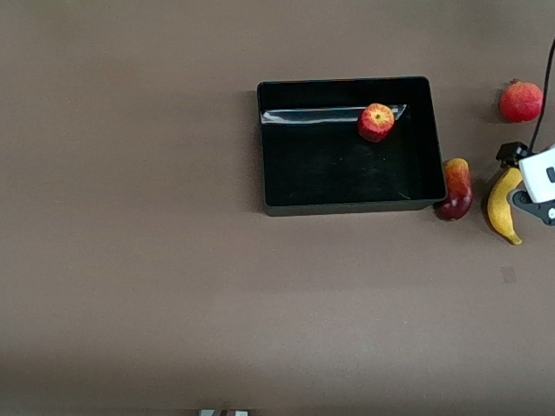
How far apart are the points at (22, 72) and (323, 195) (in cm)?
66.8
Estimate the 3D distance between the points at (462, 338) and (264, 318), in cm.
35.3
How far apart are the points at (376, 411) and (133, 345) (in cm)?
43.4
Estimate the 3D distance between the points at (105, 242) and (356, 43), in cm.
65.6
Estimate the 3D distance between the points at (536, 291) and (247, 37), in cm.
74.4
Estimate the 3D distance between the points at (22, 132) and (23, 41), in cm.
21.0
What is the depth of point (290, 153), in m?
1.118
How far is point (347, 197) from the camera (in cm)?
109.0
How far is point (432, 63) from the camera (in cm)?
118.6
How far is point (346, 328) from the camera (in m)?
1.016
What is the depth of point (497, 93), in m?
1.154
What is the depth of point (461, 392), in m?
0.980
